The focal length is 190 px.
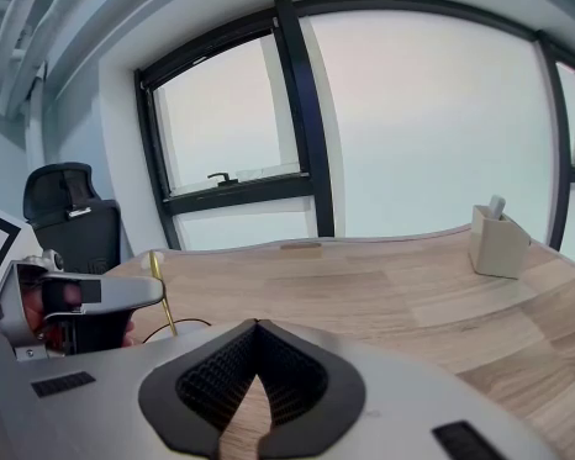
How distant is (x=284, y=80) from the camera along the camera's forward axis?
67.9 centimetres

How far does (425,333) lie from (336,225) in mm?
701

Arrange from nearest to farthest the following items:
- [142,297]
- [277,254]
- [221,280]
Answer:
[142,297]
[221,280]
[277,254]

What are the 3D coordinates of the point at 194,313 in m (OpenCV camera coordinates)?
(-0.164, 0.153, 0.294)

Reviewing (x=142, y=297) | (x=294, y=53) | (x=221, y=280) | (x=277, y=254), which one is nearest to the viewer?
(x=142, y=297)

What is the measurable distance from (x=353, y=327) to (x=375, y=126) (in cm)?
80.5

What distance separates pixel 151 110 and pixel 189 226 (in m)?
0.71

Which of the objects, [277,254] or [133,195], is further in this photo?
[133,195]

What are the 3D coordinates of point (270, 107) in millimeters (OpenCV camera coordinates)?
(-64, -556, 754)

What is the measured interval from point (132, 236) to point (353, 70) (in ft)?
4.19

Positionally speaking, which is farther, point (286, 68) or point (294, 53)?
point (286, 68)

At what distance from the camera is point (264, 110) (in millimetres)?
759

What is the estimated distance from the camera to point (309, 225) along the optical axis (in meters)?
0.89

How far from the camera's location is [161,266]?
496mm

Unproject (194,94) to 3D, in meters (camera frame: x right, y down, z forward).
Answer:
(-0.466, -0.710, 0.761)

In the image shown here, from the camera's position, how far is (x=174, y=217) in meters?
0.97

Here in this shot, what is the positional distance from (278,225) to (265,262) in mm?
453

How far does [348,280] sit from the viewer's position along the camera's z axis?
0.35m

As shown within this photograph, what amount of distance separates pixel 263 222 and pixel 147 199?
64.7 cm

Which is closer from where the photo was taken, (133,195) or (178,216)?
(133,195)

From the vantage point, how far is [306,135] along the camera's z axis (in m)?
0.69

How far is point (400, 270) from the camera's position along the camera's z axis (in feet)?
1.14

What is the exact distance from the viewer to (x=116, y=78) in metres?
0.56
